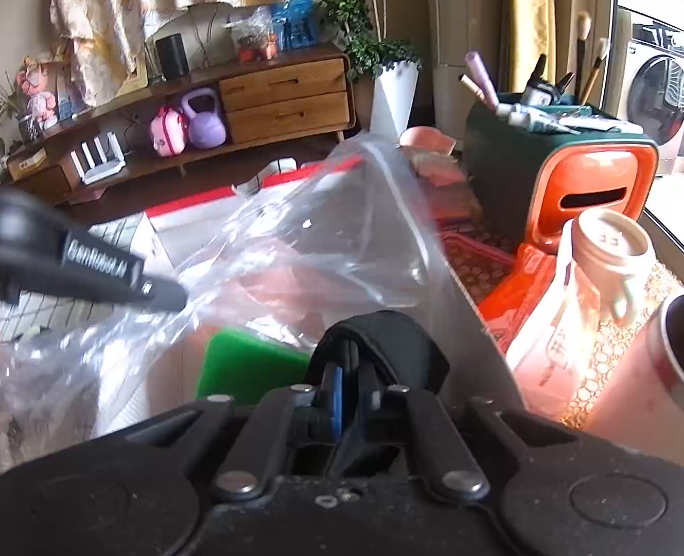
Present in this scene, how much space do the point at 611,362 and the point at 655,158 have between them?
0.223 meters

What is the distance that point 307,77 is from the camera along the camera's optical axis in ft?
4.499

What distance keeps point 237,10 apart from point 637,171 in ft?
5.700

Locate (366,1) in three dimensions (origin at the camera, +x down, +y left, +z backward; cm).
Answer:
(-117.8, -9.4, -132.3)

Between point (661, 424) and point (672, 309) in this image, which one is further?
point (672, 309)

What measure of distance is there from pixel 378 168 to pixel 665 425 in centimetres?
27.3

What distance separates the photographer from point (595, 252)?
0.846 ft

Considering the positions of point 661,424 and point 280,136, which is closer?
point 661,424

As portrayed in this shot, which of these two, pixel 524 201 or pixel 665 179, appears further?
pixel 665 179

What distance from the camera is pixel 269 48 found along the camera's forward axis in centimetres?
137.4

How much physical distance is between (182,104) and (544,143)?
1544mm

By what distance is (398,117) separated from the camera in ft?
5.163

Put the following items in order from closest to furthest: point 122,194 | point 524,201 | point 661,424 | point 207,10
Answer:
point 661,424
point 524,201
point 207,10
point 122,194

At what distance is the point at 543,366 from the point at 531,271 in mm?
80

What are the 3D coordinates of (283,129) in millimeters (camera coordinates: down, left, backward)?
(-617, 247, -1506)

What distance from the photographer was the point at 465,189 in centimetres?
38.9

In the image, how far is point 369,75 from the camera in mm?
1382

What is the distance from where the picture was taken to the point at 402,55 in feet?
4.461

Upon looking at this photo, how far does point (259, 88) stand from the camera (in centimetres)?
136.7

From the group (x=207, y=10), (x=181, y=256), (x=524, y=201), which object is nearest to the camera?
(x=524, y=201)

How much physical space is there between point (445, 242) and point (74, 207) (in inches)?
80.90

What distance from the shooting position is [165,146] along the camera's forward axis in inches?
57.57

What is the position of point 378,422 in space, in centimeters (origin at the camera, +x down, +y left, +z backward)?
(3.7, -0.9, -9.3)
